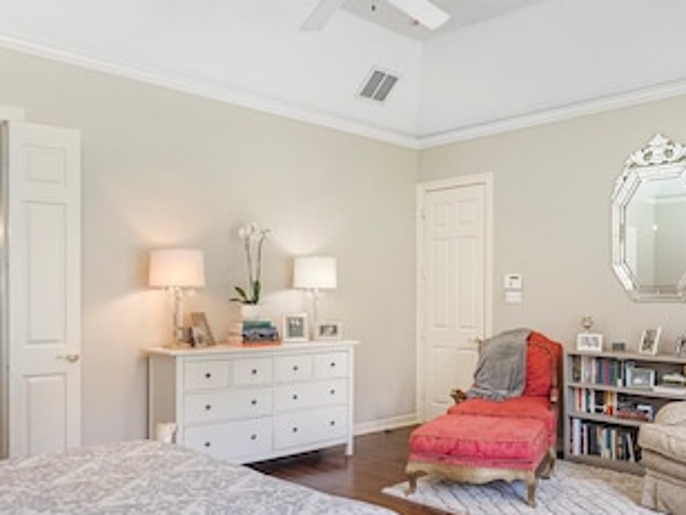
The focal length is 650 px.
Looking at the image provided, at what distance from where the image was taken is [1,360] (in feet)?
13.9

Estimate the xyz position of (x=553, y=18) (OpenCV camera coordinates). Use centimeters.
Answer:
(164, -183, 491)

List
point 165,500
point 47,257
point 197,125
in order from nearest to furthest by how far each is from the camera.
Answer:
point 165,500 < point 47,257 < point 197,125

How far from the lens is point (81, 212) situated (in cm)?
441

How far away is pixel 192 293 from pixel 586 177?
3201 millimetres

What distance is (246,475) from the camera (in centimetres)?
212

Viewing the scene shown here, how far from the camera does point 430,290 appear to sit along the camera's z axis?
20.5 ft

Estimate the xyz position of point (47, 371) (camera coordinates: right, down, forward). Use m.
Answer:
(-1.74, 0.69, 4.13)

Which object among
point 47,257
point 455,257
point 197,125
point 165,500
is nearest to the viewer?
point 165,500

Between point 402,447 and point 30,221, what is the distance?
322cm

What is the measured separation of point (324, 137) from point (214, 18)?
4.50ft

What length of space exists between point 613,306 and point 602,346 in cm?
33

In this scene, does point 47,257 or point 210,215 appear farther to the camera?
point 210,215

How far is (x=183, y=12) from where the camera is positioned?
4663 millimetres

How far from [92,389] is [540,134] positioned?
3.95m

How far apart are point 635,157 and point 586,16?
1.11 meters

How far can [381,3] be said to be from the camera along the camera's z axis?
16.7 ft

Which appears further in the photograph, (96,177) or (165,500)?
(96,177)

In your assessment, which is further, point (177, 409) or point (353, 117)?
point (353, 117)

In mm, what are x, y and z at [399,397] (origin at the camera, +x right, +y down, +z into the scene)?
(569, 1357, 6150)

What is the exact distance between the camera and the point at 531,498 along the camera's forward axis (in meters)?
3.70

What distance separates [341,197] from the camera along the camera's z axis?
19.2ft

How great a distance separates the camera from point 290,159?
554 cm
